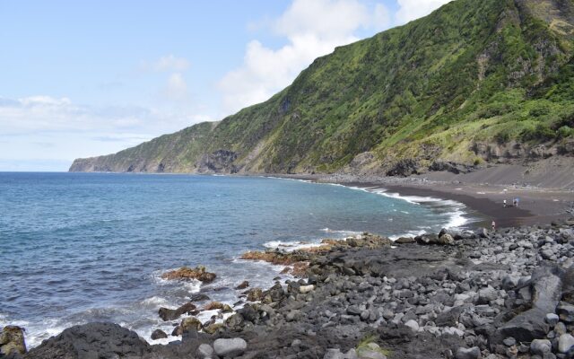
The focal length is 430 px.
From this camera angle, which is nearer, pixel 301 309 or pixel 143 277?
pixel 301 309

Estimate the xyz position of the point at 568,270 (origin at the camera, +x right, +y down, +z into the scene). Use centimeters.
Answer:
(883, 286, 1353)

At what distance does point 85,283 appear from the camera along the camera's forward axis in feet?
88.7

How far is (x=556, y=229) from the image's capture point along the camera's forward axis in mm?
30062

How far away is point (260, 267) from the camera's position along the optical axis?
98.9ft

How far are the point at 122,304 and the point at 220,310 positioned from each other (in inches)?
220

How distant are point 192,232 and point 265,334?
3281 cm

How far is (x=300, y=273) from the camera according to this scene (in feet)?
91.4

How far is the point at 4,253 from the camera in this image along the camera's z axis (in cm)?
3641

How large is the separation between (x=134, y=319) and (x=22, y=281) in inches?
461

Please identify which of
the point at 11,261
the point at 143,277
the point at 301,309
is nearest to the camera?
the point at 301,309

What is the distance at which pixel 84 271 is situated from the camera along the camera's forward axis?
30062 mm

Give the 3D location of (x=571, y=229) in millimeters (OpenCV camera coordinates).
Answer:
(18493, 3233, 27984)

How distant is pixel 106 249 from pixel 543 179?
220 ft

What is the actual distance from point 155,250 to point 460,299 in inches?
1108

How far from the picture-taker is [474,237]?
102 feet

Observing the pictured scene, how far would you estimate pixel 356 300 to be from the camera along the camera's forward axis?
18.5 m

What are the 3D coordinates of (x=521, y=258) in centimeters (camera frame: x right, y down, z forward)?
(1191, 398, 2188)

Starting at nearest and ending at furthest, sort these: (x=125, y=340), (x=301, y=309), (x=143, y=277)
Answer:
(x=125, y=340) → (x=301, y=309) → (x=143, y=277)

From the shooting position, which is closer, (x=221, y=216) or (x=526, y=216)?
(x=526, y=216)

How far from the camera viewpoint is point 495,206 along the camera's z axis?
50.8 m

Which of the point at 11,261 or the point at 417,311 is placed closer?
the point at 417,311

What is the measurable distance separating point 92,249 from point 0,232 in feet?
58.6
